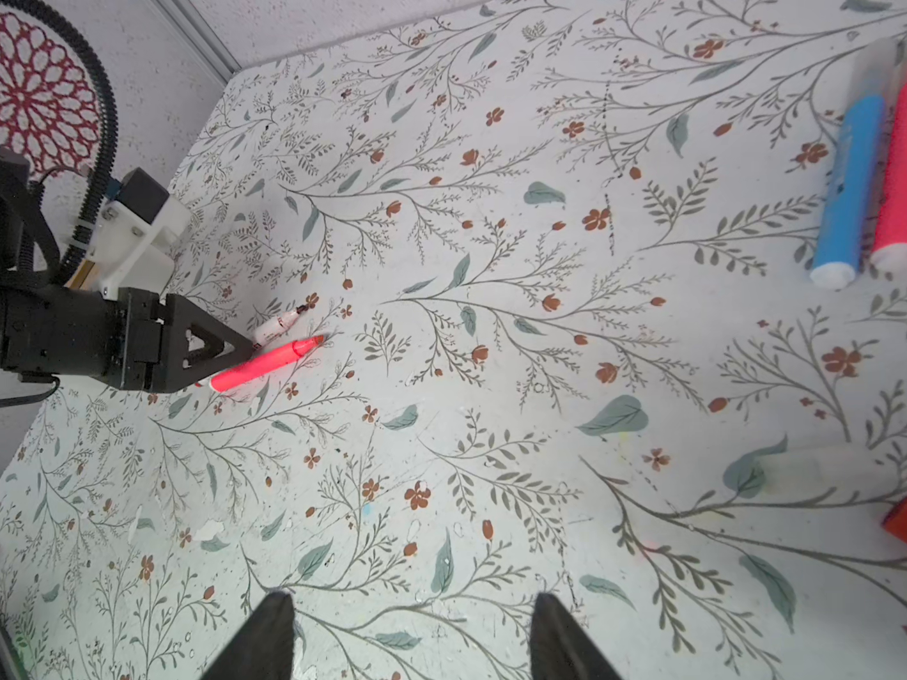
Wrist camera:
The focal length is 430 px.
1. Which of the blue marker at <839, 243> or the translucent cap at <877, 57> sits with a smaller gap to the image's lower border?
the blue marker
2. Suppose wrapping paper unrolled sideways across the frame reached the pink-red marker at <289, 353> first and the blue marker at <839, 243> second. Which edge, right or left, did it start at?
left
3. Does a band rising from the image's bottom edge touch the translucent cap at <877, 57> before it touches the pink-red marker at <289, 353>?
no
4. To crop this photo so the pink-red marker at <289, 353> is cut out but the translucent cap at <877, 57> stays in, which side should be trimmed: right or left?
left
